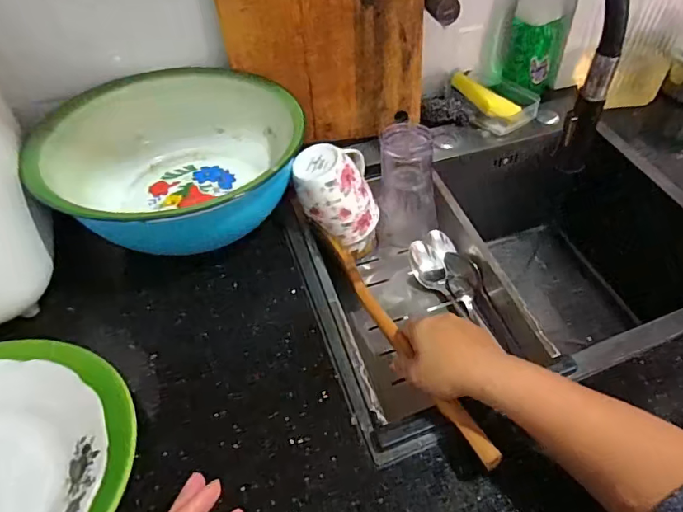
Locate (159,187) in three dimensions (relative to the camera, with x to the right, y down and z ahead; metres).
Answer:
(-0.210, -0.082, 0.631)

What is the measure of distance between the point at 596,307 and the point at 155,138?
70.1 cm

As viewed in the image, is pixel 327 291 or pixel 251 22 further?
pixel 251 22

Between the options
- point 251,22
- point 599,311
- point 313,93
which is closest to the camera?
point 251,22

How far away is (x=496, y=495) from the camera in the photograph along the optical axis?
0.41 meters

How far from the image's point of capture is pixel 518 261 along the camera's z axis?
2.852ft

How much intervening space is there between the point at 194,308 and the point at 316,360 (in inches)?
5.96

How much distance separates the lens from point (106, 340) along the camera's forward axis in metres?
0.54

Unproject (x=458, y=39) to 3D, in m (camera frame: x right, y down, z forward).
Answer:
(0.190, -0.349, 0.780)

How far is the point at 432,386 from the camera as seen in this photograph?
413mm

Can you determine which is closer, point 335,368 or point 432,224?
point 335,368

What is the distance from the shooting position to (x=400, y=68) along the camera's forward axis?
67.1cm

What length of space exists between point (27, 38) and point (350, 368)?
50.8 centimetres

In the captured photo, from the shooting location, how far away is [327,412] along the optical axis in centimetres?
47.1

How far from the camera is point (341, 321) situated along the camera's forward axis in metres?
0.52

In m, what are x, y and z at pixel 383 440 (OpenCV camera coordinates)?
(0.039, 0.163, 0.444)

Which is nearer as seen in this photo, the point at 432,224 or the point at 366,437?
the point at 366,437

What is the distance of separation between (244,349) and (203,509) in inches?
7.90

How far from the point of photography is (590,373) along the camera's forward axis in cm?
47.5

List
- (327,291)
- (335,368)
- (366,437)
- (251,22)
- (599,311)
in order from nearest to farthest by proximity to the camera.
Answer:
(366,437), (335,368), (327,291), (251,22), (599,311)

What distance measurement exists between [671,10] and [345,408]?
0.71 meters

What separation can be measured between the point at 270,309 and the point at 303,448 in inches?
6.16

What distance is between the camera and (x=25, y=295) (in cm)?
52.9
